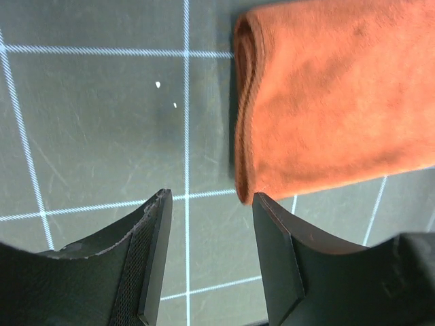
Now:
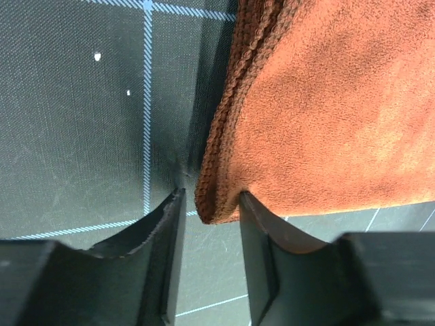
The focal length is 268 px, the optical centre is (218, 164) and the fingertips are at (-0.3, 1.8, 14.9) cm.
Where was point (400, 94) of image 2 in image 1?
[369, 86]
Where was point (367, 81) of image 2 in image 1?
[337, 85]
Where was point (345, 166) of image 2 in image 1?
[344, 146]
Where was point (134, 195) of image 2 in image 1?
[180, 177]
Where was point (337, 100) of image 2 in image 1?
[318, 102]
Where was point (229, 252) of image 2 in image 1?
[250, 230]
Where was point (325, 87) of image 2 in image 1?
[306, 97]
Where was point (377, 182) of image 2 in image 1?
[378, 154]
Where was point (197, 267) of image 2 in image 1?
[225, 242]
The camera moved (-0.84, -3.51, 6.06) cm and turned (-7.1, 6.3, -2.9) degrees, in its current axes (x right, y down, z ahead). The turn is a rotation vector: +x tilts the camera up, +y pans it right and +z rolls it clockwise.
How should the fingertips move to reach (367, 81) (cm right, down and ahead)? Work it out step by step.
In image 1: (337, 85)
Lens distortion: small
Without the rotation = (337, 85) rotated by (7.1, -6.3, 2.9) degrees = (312, 57)
Parallax in x = 312 - 367 = -55 px
Pixels from centre = 312 - 218 = 94 px
Depth = (focal length * move right - pixels from centre * move ahead) / parallax = (268 * (-0.84) - 94 * 6.06) / (-55) = (-225.12 - 569.64) / (-55) = -794.76 / (-55) = 14.5 cm
Right of the camera = (x - centre x) * depth / focal length = (367 - 218) * 14.5 / 268 = 8.1 cm
Down from the camera = (y - centre y) * depth / focal length = (81 - 164) * 14.5 / 268 = -4.5 cm
From the fingertips = (right, down, depth) - fingertips = (8.1, -4.5, 14.5) - (-0.3, 1.8, 14.9) = (8.4, -6.3, -0.4) cm
Between the fingers? no
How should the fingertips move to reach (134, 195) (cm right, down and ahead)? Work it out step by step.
In image 1: (180, 177)
Lens distortion: small
Without the rotation = (180, 177) rotated by (7.1, -6.3, 2.9) degrees = (149, 141)
Parallax in y = 141 - 195 = -54 px
Pixels from centre = 141 - 164 = -23 px
Depth = (focal length * move down - pixels from centre * move ahead) / parallax = (268 * (-3.51) - (-23) * 6.06) / (-54) = (-940.68 - (-139.38)) / (-54) = -801.3 / (-54) = 14.8 cm
Right of the camera = (x - centre x) * depth / focal length = (134 - 218) * 14.8 / 268 = -4.6 cm
Down from the camera = (y - centre y) * depth / focal length = (195 - 164) * 14.8 / 268 = 1.7 cm
From the fingertips = (right, down, depth) - fingertips = (-4.6, 1.7, 14.8) - (-0.3, 1.8, 14.9) = (-4.3, -0.1, -0.1) cm
Between the fingers? maybe
